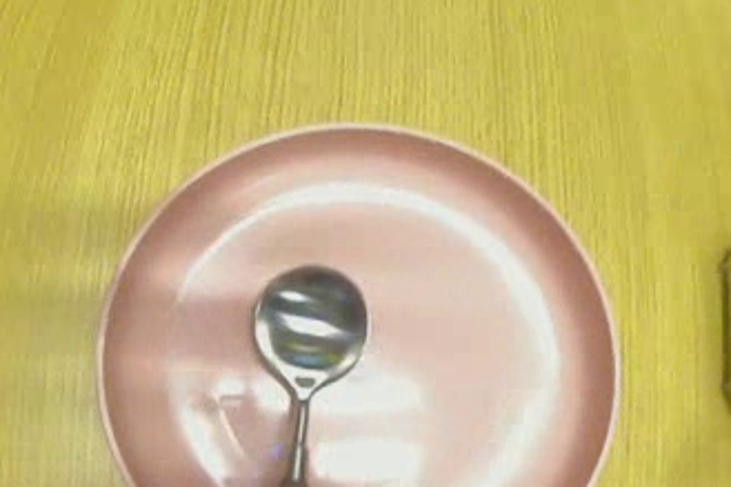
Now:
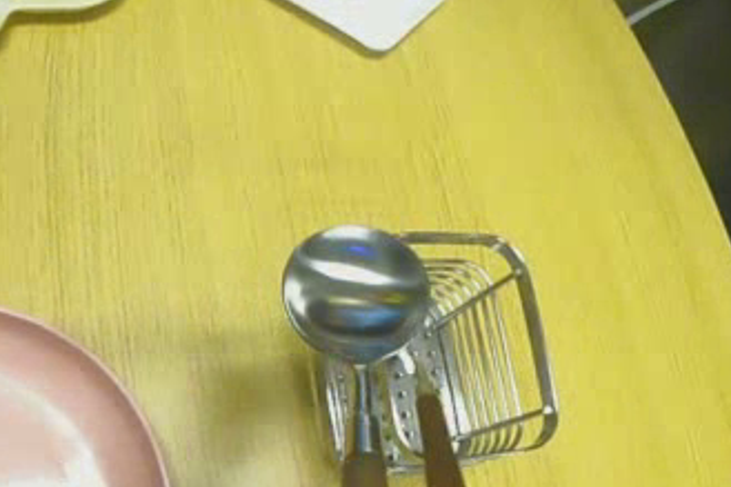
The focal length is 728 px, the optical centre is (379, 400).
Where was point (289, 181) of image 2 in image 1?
[708, 117]
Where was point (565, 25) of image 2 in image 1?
out of view
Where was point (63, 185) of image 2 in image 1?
[512, 61]
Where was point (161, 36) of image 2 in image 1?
out of view
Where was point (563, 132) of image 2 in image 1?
out of view
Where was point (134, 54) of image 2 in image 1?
out of view
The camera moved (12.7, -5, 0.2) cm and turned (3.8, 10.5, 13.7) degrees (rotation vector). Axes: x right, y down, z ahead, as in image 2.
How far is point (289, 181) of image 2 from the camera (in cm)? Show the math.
Same point in image 1: (708, 117)
Lens distortion: too large to triangulate
Estimated depth ≈ 39.2 cm
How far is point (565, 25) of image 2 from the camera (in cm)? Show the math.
Same point in image 1: out of view, so can't triangulate
Estimated depth ≈ 53.1 cm
